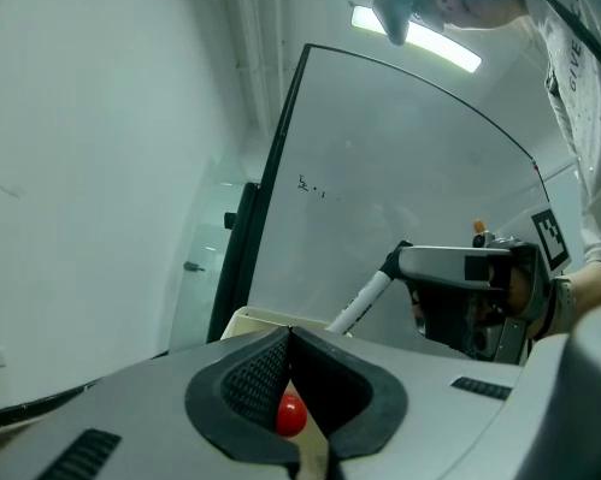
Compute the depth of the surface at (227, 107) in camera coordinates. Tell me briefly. Maybe 2.13 m.
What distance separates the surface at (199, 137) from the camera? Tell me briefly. Approximately 1.74 m.
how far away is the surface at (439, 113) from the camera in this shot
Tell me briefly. About 0.40 m.
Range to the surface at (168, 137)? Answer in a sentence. Its depth is about 1.31 m.
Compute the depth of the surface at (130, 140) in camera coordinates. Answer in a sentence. The camera is 0.94 m from the surface at (130, 140).
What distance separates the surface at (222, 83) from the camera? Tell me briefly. About 1.87 m from the camera.
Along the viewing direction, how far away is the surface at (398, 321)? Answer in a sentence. Its depth is about 0.24 m.
